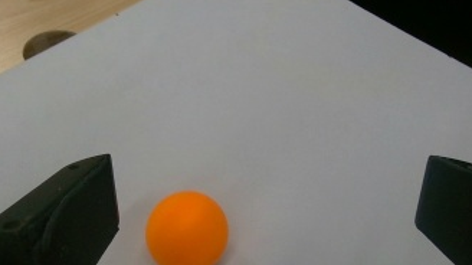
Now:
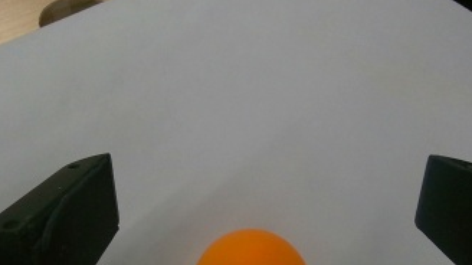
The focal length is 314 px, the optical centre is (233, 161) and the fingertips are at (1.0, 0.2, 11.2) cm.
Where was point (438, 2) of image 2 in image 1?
[355, 14]
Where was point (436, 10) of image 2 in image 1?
[353, 21]
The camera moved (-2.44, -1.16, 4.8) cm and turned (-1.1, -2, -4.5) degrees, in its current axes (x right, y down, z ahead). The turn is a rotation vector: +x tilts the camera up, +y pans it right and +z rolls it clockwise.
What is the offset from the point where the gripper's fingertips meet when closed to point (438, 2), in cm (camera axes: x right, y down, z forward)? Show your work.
In image 1: (355, 14)
Lens distortion: small
With the camera's turn undone = (355, 14) rotated by (1.1, 2, 4.5) degrees = (381, 15)
Shift in x = 381 - 438 = -57 px
Pixels from centre = 381 - 233 = 148 px
Depth = (focal length * move right - pixels from centre * move ahead) / shift = (314 * (-2.44) - 148 * 4.8) / (-57) = (-766.16 - 710.4) / (-57) = -1476.56 / (-57) = 25.9 cm
Right of the camera: about 17.1 cm
Down from the camera: about -13.3 cm
From the fingertips = (right, down, depth) - fingertips = (17.1, -13.3, 25.9) - (1.0, 0.2, 11.2) = (16.1, -13.5, 14.7) cm
Between the fingers? no
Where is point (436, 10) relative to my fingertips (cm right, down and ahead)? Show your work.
In image 1: (353, 21)
Lens distortion: small
With the camera's turn undone = (353, 21) rotated by (1.1, 2, 4.5) degrees = (378, 22)
Shift in x = 378 - 436 = -58 px
Pixels from centre = 378 - 233 = 145 px
Depth = (focal length * move right - pixels from centre * move ahead) / shift = (314 * (-2.44) - 145 * 4.8) / (-58) = (-766.16 - 696) / (-58) = -1462.16 / (-58) = 25.2 cm
Right of the camera: about 16.6 cm
Down from the camera: about -12.3 cm
From the fingertips = (right, down, depth) - fingertips = (16.6, -12.3, 25.2) - (1.0, 0.2, 11.2) = (15.6, -12.5, 14.0) cm
Between the fingers? no
